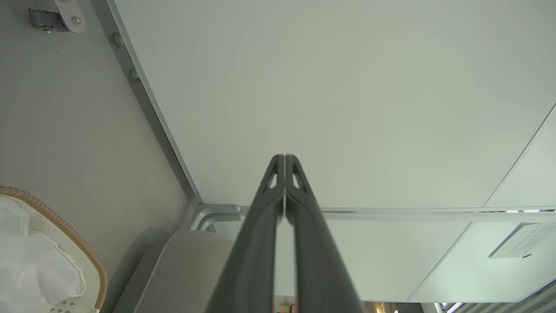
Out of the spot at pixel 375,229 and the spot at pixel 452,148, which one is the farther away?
The spot at pixel 375,229

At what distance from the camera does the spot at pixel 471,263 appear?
103.7 centimeters

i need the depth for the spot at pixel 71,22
38.2 centimeters

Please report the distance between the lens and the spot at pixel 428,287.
124.7 centimeters

